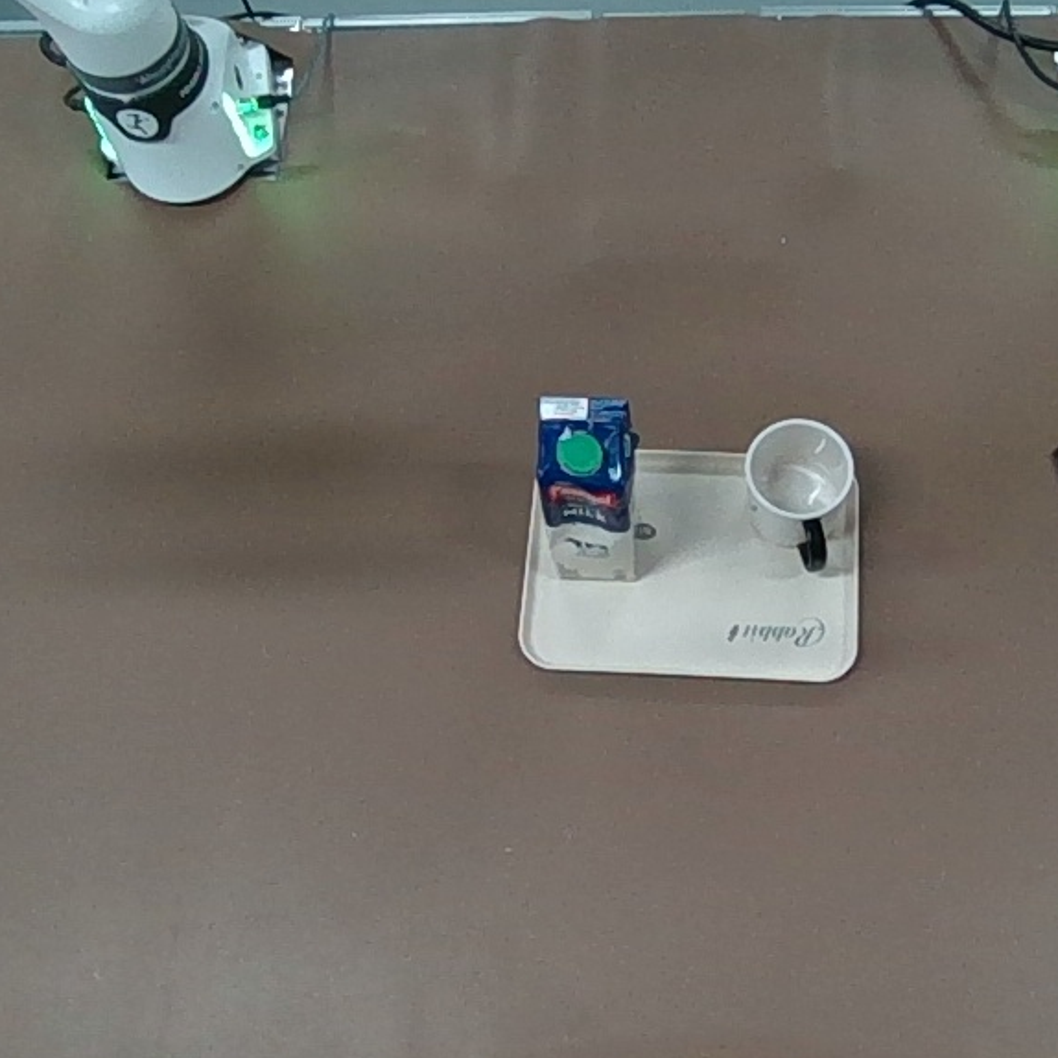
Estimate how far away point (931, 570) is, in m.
1.123
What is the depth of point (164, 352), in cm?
122.7
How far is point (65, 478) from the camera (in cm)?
117.9
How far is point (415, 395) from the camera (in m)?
1.203
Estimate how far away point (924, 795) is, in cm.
105.2
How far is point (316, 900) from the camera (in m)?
1.033
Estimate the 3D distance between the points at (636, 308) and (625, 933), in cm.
60.6
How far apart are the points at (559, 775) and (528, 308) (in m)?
0.477
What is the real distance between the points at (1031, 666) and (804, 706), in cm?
20.7
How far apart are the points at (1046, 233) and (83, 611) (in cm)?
101.9
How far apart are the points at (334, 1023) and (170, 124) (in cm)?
86.0
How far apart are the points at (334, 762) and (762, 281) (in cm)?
62.5
